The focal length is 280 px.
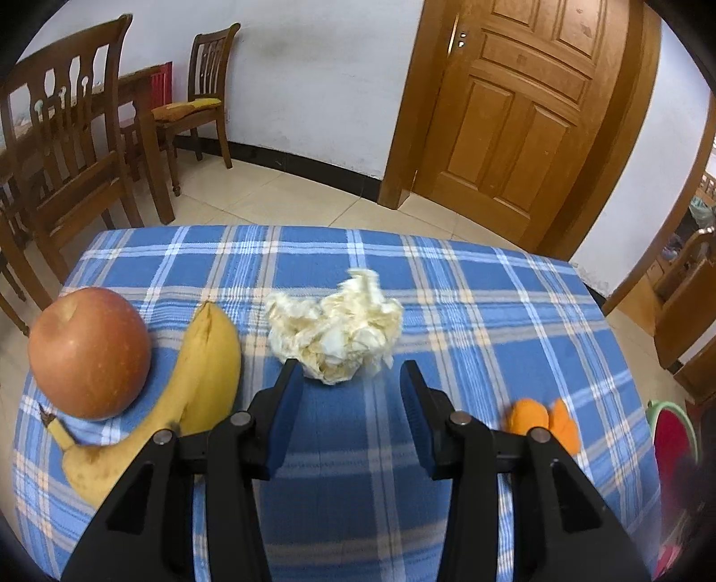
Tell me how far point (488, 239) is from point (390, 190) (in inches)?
21.91

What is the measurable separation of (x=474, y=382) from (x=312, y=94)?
1.38m

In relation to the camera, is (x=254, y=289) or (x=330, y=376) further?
(x=254, y=289)

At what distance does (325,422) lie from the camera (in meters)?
0.13

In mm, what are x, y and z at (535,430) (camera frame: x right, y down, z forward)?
(57, 42, 65)

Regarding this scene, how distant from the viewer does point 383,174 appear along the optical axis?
1.22 metres

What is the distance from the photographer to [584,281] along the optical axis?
1.01 meters

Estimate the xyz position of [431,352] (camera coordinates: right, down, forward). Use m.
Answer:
(0.048, 0.035, 0.165)

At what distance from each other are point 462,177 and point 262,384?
1.43m

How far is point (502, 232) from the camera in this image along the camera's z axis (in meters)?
1.30

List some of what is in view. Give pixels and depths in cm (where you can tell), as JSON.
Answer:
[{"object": "apple", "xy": [90, 354]}, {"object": "crumpled tissue", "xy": [336, 327], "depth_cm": 12.4}, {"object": "banana", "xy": [197, 376], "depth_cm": 10.1}, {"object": "blue checked counter", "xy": [470, 314], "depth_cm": 19.0}, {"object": "orange wrapper", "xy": [544, 421]}]

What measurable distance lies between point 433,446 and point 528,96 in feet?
4.63

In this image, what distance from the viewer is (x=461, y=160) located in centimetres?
119.6

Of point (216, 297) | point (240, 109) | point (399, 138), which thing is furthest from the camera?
point (240, 109)

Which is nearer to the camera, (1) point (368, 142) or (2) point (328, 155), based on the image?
(1) point (368, 142)

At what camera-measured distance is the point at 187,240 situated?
0.19 m

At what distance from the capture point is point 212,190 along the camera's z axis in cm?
126.3

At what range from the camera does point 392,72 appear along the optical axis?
84.8 centimetres
